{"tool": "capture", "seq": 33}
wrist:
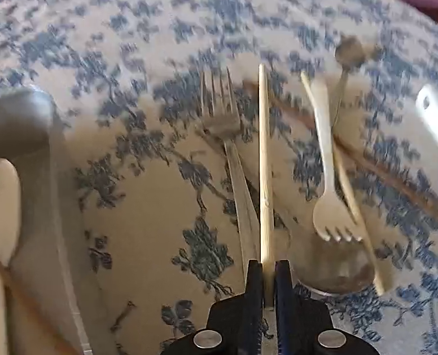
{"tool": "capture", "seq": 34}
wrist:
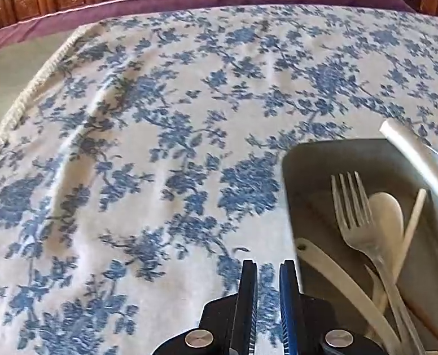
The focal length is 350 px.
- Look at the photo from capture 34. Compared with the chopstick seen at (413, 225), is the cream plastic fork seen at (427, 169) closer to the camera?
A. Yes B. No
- A. Yes
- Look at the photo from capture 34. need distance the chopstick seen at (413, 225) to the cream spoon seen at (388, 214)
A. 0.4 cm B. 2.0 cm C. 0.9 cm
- B. 2.0 cm
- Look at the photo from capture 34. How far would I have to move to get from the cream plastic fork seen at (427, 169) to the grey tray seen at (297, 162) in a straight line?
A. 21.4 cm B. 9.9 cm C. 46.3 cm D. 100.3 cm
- B. 9.9 cm
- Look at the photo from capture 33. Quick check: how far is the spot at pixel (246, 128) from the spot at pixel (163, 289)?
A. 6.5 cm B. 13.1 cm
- B. 13.1 cm
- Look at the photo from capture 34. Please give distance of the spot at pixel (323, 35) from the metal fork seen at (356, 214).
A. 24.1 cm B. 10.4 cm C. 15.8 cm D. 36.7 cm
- D. 36.7 cm
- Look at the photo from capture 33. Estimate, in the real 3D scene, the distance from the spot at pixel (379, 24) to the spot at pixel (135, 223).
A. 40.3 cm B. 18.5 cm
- A. 40.3 cm
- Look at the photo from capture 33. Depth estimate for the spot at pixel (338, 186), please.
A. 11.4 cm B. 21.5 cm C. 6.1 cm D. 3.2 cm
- B. 21.5 cm
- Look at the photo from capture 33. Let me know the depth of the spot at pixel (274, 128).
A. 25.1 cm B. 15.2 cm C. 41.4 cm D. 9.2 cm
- A. 25.1 cm
